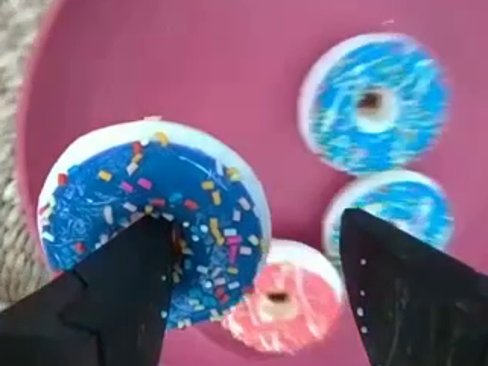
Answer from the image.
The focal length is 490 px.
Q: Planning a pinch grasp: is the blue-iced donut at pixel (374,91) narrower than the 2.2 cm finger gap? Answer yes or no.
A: No
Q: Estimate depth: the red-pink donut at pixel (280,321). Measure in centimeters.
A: The distance between the lens and the red-pink donut at pixel (280,321) is 19.0 cm.
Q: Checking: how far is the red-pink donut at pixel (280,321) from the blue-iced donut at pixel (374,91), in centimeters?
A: Going straight from the red-pink donut at pixel (280,321) to the blue-iced donut at pixel (374,91) covers 9.3 cm.
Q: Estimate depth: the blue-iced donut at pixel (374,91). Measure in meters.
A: The blue-iced donut at pixel (374,91) lies at roughly 0.162 m from the camera.
